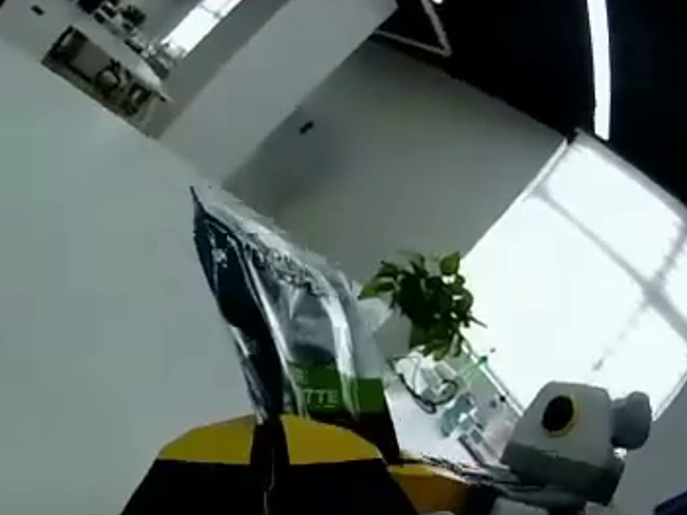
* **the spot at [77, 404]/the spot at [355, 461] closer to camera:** spot at [355, 461]
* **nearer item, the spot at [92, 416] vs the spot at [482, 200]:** spot at [92, 416]
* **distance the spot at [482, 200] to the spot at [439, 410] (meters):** 1.89
